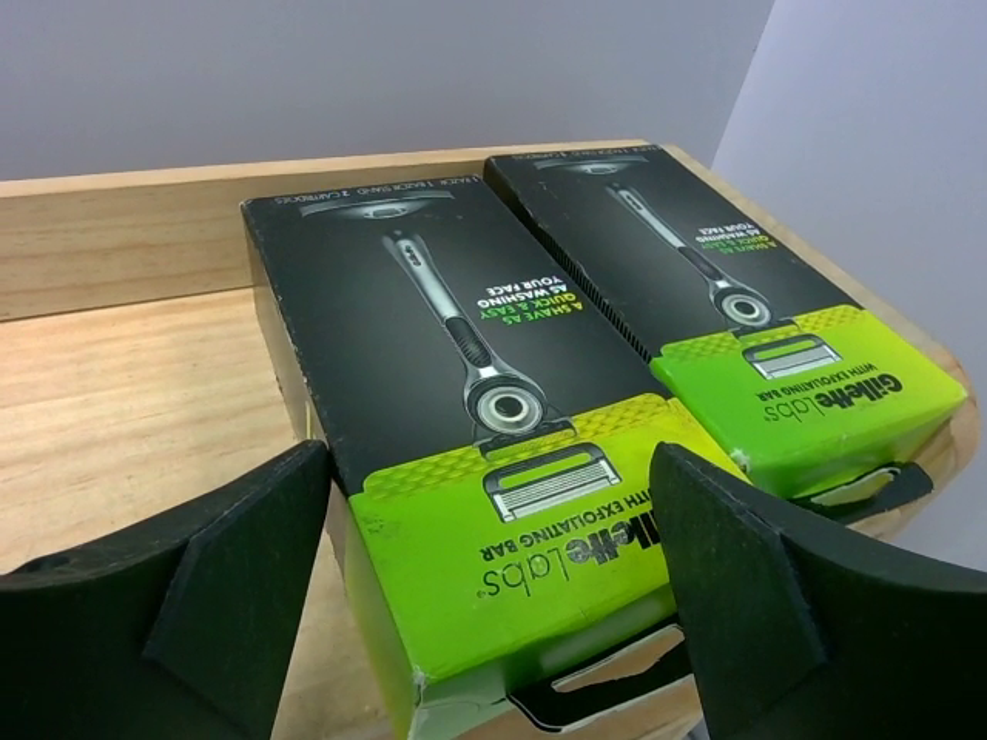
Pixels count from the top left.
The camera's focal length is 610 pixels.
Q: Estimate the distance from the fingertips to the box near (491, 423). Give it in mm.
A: 9
